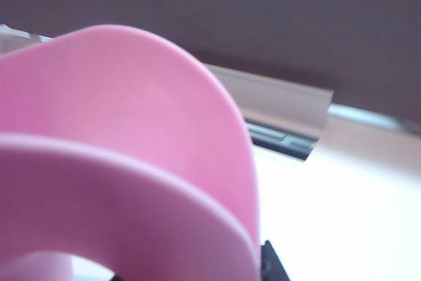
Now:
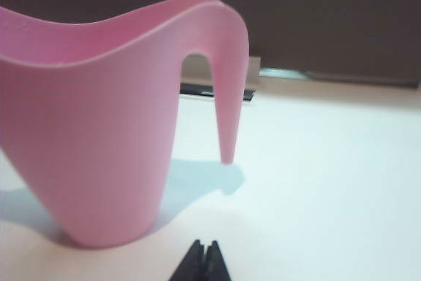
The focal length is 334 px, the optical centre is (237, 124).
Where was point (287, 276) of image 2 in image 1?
out of view
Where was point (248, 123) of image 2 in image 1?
[296, 206]
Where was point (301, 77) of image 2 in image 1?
[391, 126]
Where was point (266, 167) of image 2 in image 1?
out of view
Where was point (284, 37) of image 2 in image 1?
[372, 68]
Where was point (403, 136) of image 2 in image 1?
out of view
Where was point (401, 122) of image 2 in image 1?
out of view
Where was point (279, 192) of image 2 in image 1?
out of view
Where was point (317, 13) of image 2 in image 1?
out of view
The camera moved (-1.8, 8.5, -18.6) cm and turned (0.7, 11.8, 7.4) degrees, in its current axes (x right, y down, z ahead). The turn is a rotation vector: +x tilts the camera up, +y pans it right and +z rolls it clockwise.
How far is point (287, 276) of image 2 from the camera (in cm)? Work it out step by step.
Match in image 1: out of view, so can't triangulate
Depth by eye ≈ 28.5 cm
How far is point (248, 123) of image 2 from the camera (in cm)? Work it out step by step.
Match in image 1: (296, 206)
Lens distortion: small
With the camera's turn undone = (296, 206) rotated by (-0.7, -11.8, -7.4) degrees = (237, 205)
Shift in y = 205 − 123 = 82 px
Pixels from centre = 205 − 124 = 81 px
Depth = (focal length × move down − pixels from centre × move ahead) ÷ shift = (334 × 8.5 − 81 × (-18.6)) ÷ 82 = (2839 − (-1506.6)) ÷ 82 = 4345.6 ÷ 82 = 53.0 cm
